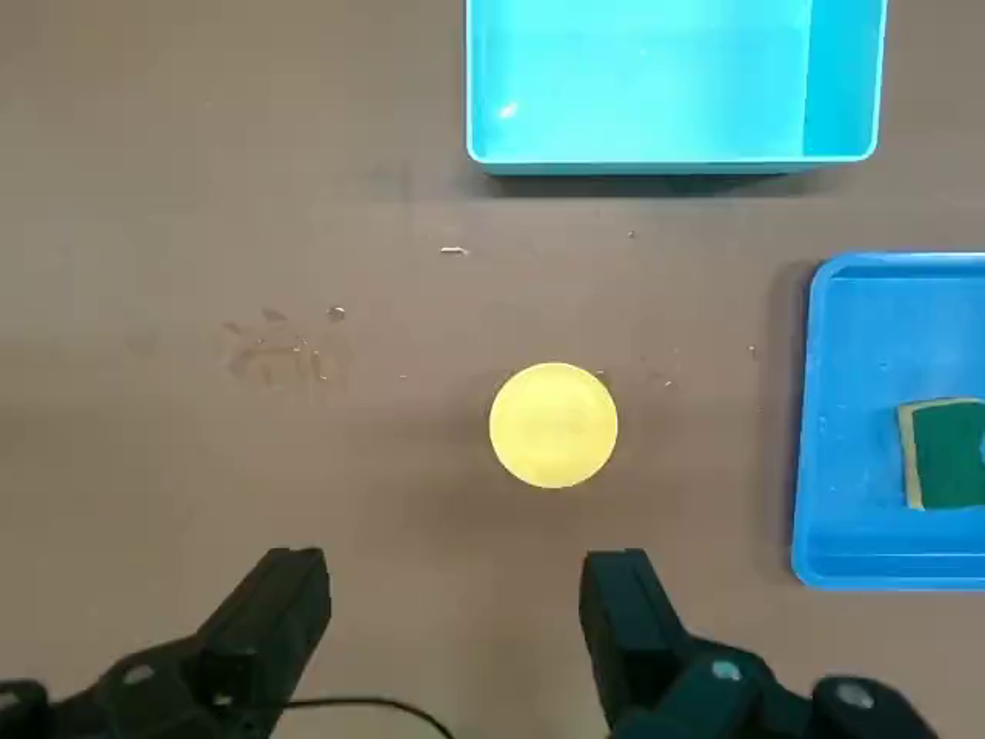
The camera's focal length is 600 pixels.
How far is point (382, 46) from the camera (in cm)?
55.1
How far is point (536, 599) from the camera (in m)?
0.627
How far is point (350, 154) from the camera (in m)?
0.565
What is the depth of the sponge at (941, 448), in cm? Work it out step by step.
Real size: about 10.6 cm
Edges: (941, 399), (941, 508)
Apparent size = 508 - 399 = 109 px
Distance from the camera = focal length * real size / apparent size = 600 * 10.6 / 109 = 58.3 cm
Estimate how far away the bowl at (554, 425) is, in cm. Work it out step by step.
Real size: about 12.0 cm
Edges: (488, 425), (617, 425)
Apparent size = 617 - 488 = 129 px
Distance from the camera = focal length * real size / apparent size = 600 * 12.0 / 129 = 55.8 cm
